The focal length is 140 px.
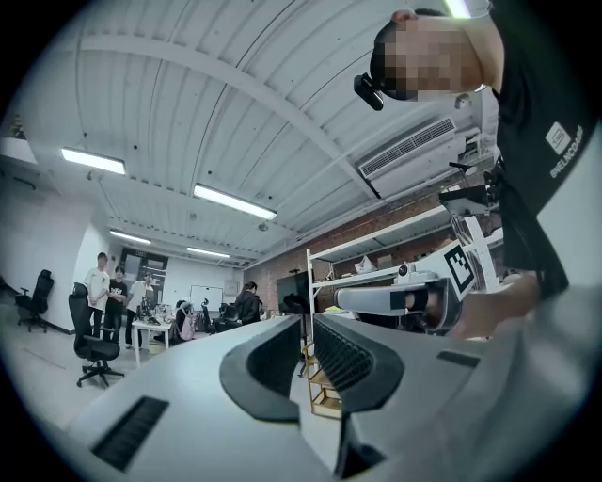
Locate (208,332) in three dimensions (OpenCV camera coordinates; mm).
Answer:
(-2376, 2169, 2777)

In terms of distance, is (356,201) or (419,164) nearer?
(419,164)

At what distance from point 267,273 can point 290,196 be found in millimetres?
2764

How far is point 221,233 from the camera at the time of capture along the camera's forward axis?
3.399m

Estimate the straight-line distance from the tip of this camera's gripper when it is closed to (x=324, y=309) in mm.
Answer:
2671

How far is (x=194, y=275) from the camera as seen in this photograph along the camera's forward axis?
4.159 meters

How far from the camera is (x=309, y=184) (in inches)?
83.91

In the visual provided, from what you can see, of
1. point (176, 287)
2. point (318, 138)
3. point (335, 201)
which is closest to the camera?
point (318, 138)

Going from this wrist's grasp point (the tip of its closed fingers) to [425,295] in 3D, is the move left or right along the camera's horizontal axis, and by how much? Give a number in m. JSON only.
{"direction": "right", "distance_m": 0.124}

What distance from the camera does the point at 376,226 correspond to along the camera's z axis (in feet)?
7.100

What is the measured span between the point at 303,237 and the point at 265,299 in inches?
89.12

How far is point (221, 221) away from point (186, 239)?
163.8 cm

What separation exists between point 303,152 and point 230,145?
894mm

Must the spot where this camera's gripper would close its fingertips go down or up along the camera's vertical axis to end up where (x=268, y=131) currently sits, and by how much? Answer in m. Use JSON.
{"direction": "up", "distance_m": 1.313}

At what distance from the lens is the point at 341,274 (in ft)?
7.961

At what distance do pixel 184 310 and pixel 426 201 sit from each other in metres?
4.307

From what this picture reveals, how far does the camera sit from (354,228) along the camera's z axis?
8.116ft

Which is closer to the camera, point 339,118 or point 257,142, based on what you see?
point 339,118

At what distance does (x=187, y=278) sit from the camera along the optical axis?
13.066 ft

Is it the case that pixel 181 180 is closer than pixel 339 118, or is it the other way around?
pixel 339 118

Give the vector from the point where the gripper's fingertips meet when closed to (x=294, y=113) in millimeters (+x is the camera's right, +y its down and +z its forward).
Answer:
(-100, -1287, 938)

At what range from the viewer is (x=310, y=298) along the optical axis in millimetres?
1938

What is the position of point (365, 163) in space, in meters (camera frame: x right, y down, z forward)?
(0.748, -1.008, 1.534)

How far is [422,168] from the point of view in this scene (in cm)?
139.4

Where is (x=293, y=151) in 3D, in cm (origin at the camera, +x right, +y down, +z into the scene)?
(-14.6, -116.6, 157.2)

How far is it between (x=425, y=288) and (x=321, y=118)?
1.755 metres

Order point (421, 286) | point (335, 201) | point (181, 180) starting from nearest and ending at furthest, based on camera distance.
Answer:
point (421, 286), point (181, 180), point (335, 201)
